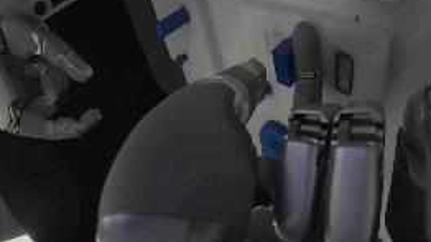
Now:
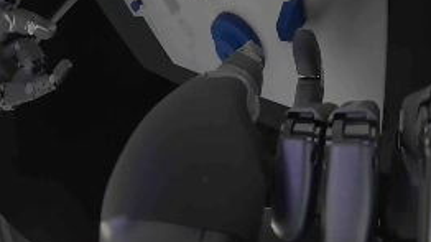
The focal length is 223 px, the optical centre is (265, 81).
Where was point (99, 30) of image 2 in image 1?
[118, 23]
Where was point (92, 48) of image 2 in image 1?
[108, 38]
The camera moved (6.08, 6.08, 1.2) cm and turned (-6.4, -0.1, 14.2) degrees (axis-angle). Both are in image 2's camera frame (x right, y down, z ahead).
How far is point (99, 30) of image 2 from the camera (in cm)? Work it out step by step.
In image 1: (118, 23)
Lens distortion: too large to triangulate
Estimated depth ≈ 104.5 cm
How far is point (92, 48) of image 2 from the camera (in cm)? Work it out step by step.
In image 1: (108, 38)
Lens distortion: too large to triangulate
Estimated depth ≈ 101.8 cm
